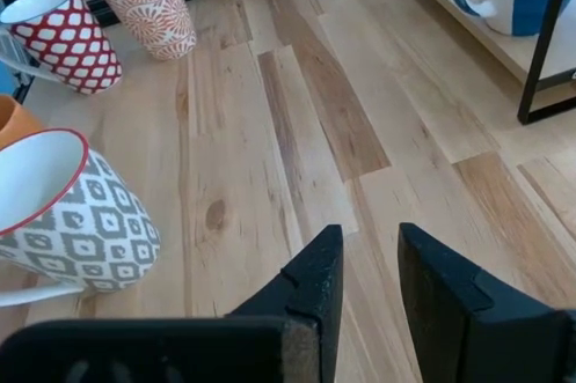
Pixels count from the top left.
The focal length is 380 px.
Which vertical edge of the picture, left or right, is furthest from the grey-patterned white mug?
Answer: Right
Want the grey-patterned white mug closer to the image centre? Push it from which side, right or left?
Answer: Left
